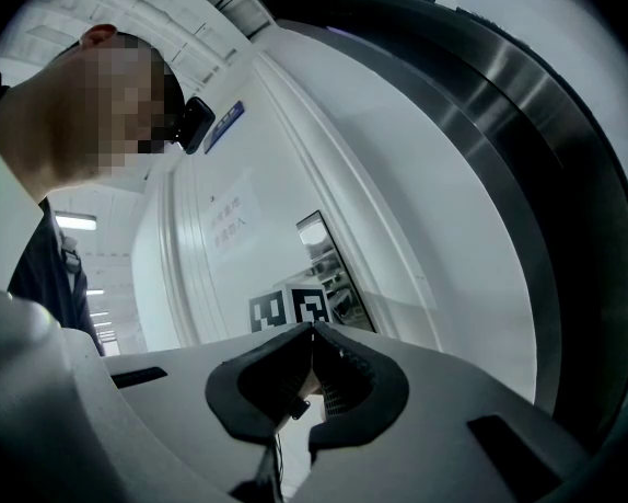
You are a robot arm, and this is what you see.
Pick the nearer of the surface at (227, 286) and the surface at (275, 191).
the surface at (275, 191)

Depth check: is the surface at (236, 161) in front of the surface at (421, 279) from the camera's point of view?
nope

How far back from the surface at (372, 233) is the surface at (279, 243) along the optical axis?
144 mm

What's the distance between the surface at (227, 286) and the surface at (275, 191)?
349 mm

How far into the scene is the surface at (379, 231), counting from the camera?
270 mm

